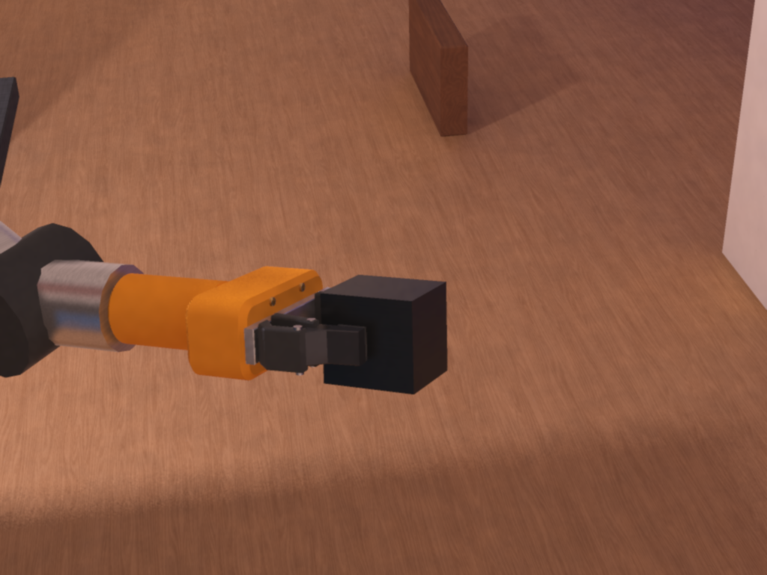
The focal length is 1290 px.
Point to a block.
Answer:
(391, 332)

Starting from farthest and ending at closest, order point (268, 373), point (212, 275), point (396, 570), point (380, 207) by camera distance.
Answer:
point (380, 207)
point (212, 275)
point (268, 373)
point (396, 570)

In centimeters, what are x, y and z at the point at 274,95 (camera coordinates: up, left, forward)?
(49.9, 28.3, 335.5)

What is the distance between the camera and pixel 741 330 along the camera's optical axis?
2366 mm

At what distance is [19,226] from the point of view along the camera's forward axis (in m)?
2.77

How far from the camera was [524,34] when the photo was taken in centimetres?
368.9

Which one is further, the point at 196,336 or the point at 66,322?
the point at 66,322

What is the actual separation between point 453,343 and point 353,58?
1.43m

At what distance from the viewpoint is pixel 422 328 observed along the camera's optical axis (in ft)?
2.18

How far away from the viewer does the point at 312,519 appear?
195.4 centimetres

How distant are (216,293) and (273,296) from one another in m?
0.03

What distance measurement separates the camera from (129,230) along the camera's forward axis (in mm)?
2749

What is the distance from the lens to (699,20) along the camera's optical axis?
12.319ft

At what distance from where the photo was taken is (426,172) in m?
2.95

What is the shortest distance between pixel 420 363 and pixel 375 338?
2.7 centimetres

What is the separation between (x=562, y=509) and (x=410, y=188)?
1101 mm

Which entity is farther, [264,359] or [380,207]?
[380,207]

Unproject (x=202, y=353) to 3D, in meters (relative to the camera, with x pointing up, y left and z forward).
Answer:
(-0.035, 0.095, 0.679)
